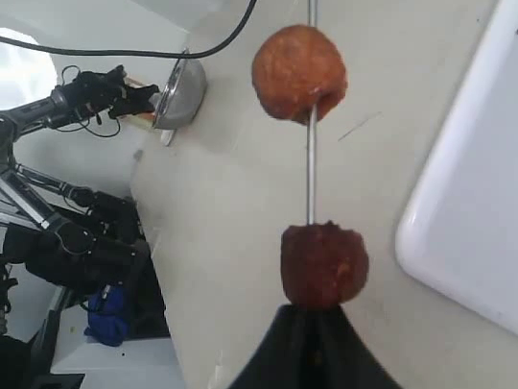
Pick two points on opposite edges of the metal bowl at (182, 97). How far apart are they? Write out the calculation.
Physical size ≈ 19.8 cm
Opposite edges: (166, 129), (199, 61)
Apparent size = √((199 - 166)² + (129 - 61)²) = 76 px
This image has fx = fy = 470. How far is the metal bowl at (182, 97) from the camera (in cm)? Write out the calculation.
Distance = focal length · physical size / apparent size = 470 · 19.8 / 76 = 122.4 cm
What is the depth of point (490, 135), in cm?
29.0
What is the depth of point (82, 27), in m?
1.957
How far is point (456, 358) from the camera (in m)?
0.256
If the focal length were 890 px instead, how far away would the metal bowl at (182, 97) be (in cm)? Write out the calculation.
Distance = focal length · physical size / apparent size = 890 · 19.8 / 76 = 231.9 cm
